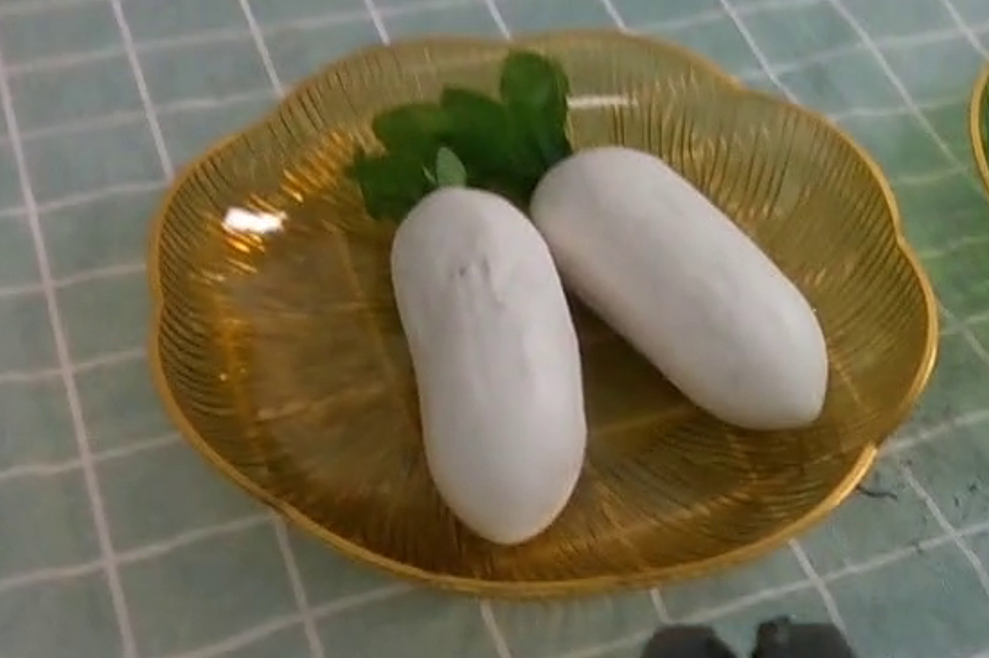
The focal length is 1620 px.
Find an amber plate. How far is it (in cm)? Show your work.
Position in the image: (283, 367)
Edges: (153, 335), (933, 294)
Apparent size = sqrt((933 - 153)^2 + (335 - 294)^2) = 781 px
Actual size: about 24.0 cm
Depth = focal length * actual size / apparent size = 1620 * 24.0 / 781 = 49.8 cm
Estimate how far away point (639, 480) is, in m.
0.498
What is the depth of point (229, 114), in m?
0.604
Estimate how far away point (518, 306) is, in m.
0.470
